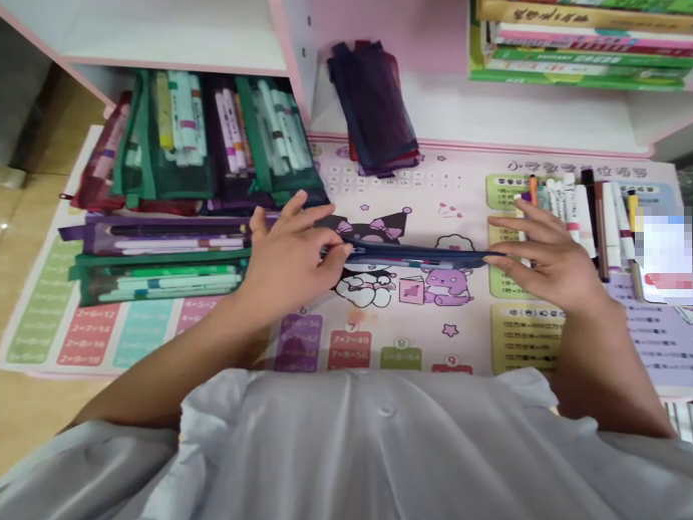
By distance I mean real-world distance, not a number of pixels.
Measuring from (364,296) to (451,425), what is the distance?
19.7 cm

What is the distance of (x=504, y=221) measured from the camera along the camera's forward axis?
31.3 centimetres

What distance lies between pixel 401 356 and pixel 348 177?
0.994 ft

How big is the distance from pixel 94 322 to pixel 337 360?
279 mm

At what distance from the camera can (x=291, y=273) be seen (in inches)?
9.87

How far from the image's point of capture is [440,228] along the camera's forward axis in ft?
1.29

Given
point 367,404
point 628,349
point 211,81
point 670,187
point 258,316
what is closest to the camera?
point 367,404

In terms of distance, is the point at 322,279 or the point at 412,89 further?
the point at 412,89

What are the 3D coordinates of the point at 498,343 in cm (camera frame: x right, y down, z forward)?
(18.1, 13.0, 36.6)

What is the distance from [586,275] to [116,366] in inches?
19.51

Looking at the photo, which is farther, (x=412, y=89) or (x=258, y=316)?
(x=412, y=89)

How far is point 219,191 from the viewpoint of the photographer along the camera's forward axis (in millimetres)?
364

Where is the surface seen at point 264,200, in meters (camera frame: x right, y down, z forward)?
(-0.095, -0.093, 0.363)

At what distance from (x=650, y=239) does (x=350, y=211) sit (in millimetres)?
378

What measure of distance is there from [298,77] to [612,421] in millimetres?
565

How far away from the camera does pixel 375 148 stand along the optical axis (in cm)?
38.3

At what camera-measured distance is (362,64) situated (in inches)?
15.80

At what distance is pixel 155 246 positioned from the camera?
364 millimetres

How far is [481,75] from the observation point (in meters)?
0.29

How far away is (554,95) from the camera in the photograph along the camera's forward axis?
0.44 m

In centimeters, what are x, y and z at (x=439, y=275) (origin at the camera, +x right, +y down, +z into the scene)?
(11.7, 2.6, 38.2)

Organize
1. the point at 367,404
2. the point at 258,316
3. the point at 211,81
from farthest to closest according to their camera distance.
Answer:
the point at 211,81, the point at 258,316, the point at 367,404
